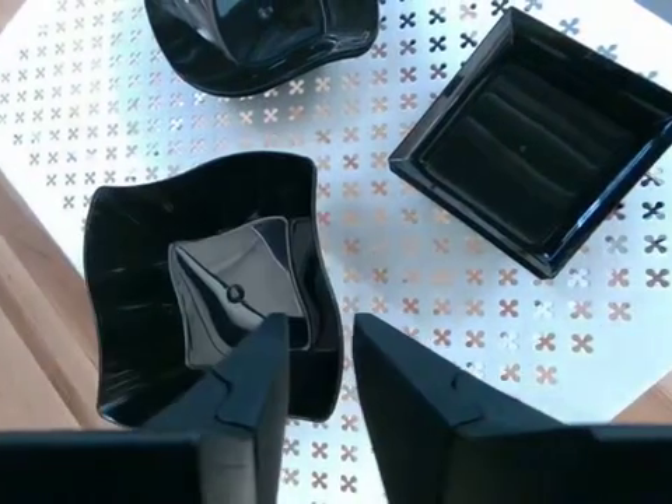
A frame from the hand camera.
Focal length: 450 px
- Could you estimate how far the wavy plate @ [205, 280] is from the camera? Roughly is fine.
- 7 inches.
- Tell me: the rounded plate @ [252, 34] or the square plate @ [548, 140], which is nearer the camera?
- The square plate.
